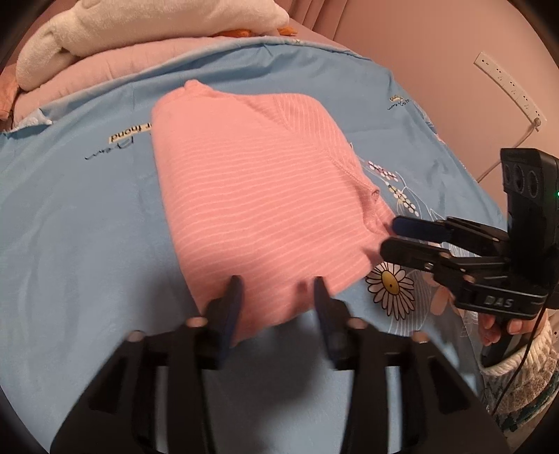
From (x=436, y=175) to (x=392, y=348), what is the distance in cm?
37.1

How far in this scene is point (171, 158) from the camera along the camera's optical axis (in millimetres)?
139

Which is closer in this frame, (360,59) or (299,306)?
(299,306)

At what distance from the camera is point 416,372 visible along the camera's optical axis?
0.151 feet

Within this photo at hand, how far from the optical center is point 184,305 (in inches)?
4.41

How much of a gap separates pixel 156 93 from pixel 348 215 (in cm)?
26.3

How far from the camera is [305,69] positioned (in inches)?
12.30

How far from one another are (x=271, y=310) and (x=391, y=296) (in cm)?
10.6

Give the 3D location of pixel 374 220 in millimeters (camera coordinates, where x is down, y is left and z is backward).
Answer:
(-6, -79, -165)

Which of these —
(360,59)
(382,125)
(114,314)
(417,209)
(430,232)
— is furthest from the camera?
(360,59)

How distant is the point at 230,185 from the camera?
135 millimetres

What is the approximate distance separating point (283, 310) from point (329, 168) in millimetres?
117

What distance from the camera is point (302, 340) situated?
0.119 meters

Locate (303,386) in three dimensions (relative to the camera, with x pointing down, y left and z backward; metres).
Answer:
(0.096, -0.014, -0.101)

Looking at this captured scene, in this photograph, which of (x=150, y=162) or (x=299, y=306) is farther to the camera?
(x=150, y=162)

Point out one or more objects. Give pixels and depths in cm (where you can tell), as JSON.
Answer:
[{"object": "pink striped garment", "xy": [252, 195], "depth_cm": 13.7}, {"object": "blue floral bedsheet", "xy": [87, 227]}]

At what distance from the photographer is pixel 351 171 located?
0.558 ft

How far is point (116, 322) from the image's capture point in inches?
3.57
